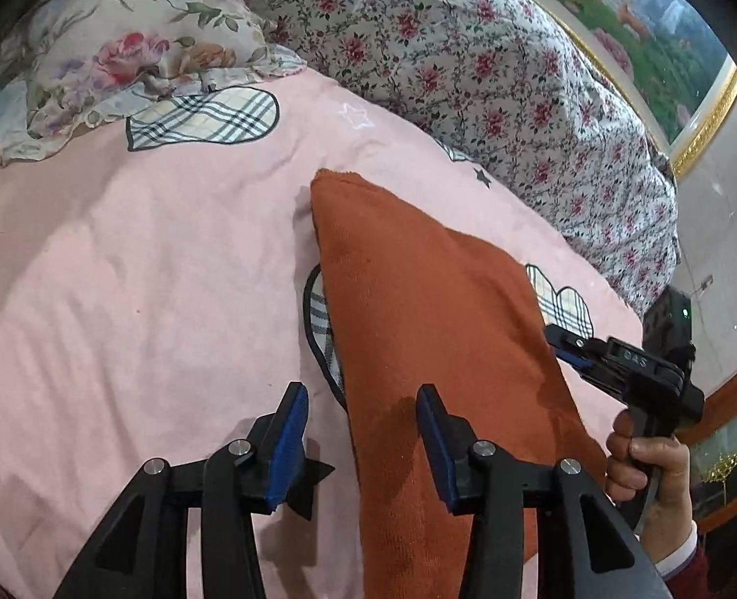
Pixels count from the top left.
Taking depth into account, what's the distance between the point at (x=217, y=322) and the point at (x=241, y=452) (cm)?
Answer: approx. 10.0 centimetres
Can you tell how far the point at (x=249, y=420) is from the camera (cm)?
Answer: approx. 13.2 centimetres
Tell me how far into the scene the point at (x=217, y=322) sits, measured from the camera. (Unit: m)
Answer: approx. 0.152 metres
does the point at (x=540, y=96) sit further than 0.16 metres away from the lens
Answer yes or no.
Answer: yes
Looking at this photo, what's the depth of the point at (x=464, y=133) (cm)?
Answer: approx. 46.6 centimetres
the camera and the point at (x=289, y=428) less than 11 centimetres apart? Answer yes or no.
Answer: yes
